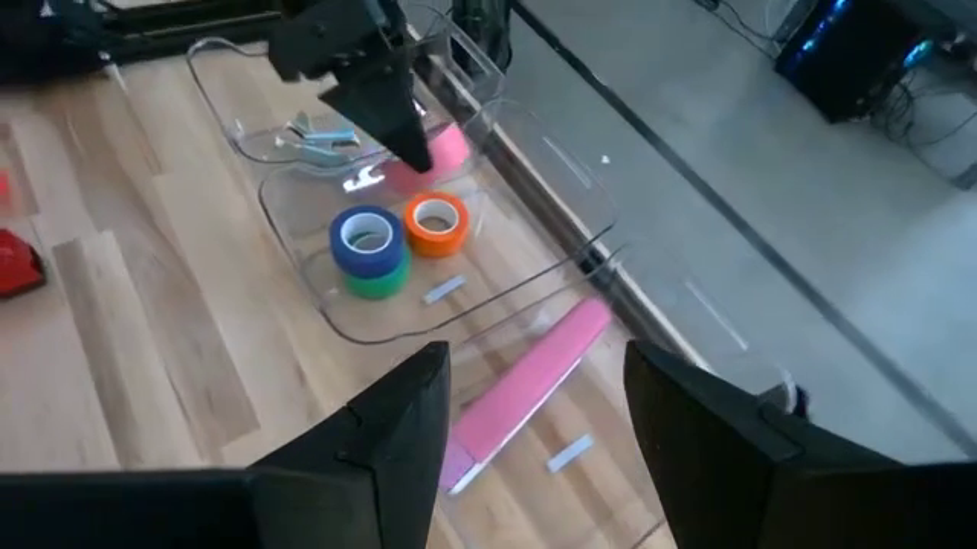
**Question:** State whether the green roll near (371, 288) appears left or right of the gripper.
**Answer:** left

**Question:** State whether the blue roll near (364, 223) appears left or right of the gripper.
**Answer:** left

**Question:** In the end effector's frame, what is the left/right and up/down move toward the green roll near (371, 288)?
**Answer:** 118mm left / 107mm down

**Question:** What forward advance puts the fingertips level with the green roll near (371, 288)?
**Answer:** ~305mm

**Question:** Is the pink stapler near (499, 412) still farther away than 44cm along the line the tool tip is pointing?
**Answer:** no

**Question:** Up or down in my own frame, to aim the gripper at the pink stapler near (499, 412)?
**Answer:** down

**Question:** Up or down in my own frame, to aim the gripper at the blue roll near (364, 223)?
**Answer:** down

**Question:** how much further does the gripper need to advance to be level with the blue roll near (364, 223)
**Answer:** ~322mm

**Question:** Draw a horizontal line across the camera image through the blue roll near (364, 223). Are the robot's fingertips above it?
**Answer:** no

